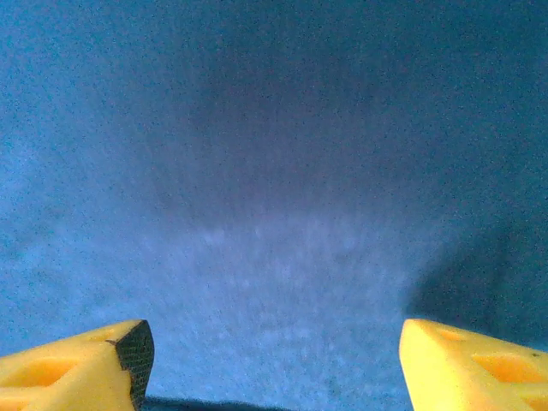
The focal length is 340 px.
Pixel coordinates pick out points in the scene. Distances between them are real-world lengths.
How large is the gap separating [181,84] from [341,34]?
44mm

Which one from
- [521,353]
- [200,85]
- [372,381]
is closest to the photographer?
[521,353]

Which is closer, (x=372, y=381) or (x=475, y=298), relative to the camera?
(x=475, y=298)

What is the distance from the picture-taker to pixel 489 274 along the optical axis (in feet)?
0.283

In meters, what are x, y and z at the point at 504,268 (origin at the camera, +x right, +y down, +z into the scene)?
(0.058, 0.015, 0.084)

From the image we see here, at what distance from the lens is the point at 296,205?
3.83 inches

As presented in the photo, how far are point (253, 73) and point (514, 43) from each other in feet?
0.184

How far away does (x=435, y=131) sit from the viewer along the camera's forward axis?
7.7cm

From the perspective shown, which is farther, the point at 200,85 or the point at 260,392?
the point at 260,392

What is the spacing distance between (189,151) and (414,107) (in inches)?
2.45

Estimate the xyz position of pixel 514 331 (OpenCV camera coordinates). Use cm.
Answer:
(6.6, 3.4, 9.1)

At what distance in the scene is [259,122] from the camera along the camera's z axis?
0.090 metres

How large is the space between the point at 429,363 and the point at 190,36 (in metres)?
0.099

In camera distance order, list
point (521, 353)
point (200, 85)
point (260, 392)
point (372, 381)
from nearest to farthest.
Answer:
point (521, 353)
point (200, 85)
point (372, 381)
point (260, 392)

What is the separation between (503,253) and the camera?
3.26 inches

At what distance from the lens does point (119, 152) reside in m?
0.108

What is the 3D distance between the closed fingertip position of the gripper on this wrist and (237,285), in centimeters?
2.9

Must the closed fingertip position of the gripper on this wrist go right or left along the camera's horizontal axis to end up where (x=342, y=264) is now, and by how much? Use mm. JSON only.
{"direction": "right", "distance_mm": 20}

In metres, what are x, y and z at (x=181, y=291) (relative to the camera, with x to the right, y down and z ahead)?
(-0.035, 0.031, 0.128)

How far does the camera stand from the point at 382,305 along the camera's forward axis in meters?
0.102

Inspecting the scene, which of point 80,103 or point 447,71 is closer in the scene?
point 447,71

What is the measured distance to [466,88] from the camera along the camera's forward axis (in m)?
0.071

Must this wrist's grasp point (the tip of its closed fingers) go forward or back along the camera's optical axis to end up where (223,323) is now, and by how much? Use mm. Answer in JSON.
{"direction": "forward", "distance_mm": 35}

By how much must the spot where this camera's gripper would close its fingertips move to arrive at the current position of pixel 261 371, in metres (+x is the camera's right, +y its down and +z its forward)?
(-0.006, 0.029, 0.040)

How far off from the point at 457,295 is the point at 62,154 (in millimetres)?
134

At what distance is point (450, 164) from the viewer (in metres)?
0.079

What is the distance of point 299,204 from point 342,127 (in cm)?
2.5
